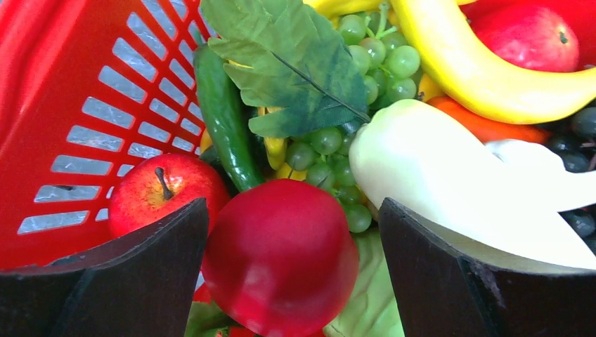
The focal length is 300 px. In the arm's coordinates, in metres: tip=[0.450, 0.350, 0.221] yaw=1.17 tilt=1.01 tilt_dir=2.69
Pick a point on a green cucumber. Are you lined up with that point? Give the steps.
Green cucumber: pixel (223, 119)
Where the gripper would land, going straight down: (293, 203)
Error right in the picture ≈ -0.043 m
Error up in the picture ≈ 0.055 m
Picture right, in the arm's axes = (cos(yaw), sin(yaw)) = (cos(1.17), sin(1.17)) = (0.390, 0.921)
Picture up, in the arm's axes = (-sin(yaw), cos(yaw)) = (-0.921, 0.390)
Move = error right · picture right + error up · picture up = -0.043 · (0.390, 0.921) + 0.055 · (-0.921, 0.390) = (-0.067, -0.018) m
Target = tip + move = (0.450, 0.350) + (-0.067, -0.018) = (0.383, 0.332) m
Distance to move = √((-0.067)² + (-0.018)²) = 0.069 m
Lined up (within 0.02 m)? 0.069 ≥ 0.02, so no
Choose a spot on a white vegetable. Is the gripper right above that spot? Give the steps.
White vegetable: pixel (436, 168)
Where the gripper would land, going straight down: (293, 203)
Error right in the picture ≈ 0.068 m
Error up in the picture ≈ 0.017 m
Picture right, in the arm's axes = (cos(yaw), sin(yaw)) = (cos(1.17), sin(1.17)) = (0.390, 0.921)
Picture up, in the arm's axes = (-sin(yaw), cos(yaw)) = (-0.921, 0.390)
Move = error right · picture right + error up · picture up = 0.068 · (0.390, 0.921) + 0.017 · (-0.921, 0.390) = (0.011, 0.069) m
Target = tip + move = (0.450, 0.350) + (0.011, 0.069) = (0.461, 0.419) m
Distance to move = √(0.011² + 0.069²) = 0.070 m
Lined up (within 0.02 m)? 0.070 ≥ 0.02, so no
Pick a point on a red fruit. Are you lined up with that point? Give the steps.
Red fruit: pixel (281, 259)
Where the gripper would land, going straight down: (293, 203)
Error right in the picture ≈ -0.007 m
Error up in the picture ≈ -0.022 m
Picture right, in the arm's axes = (cos(yaw), sin(yaw)) = (cos(1.17), sin(1.17)) = (0.390, 0.921)
Picture up, in the arm's axes = (-sin(yaw), cos(yaw)) = (-0.921, 0.390)
Move = error right · picture right + error up · picture up = -0.007 · (0.390, 0.921) + (-0.022) · (-0.921, 0.390) = (0.018, -0.015) m
Target = tip + move = (0.450, 0.350) + (0.018, -0.015) = (0.468, 0.335) m
Distance to move = √(0.018² + (-0.015)²) = 0.023 m
Lined up (within 0.02 m)? 0.023 ≥ 0.02, so no
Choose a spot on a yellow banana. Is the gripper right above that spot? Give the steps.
Yellow banana: pixel (485, 70)
Where the gripper would land, going straight down: (293, 203)
Error right in the picture ≈ 0.114 m
Error up in the picture ≈ 0.078 m
Picture right, in the arm's axes = (cos(yaw), sin(yaw)) = (cos(1.17), sin(1.17)) = (0.390, 0.921)
Picture up, in the arm's axes = (-sin(yaw), cos(yaw)) = (-0.921, 0.390)
Move = error right · picture right + error up · picture up = 0.114 · (0.390, 0.921) + 0.078 · (-0.921, 0.390) = (-0.027, 0.135) m
Target = tip + move = (0.450, 0.350) + (-0.027, 0.135) = (0.423, 0.485) m
Distance to move = √((-0.027)² + 0.135²) = 0.138 m
Lined up (within 0.02 m)? 0.138 ≥ 0.02, so no
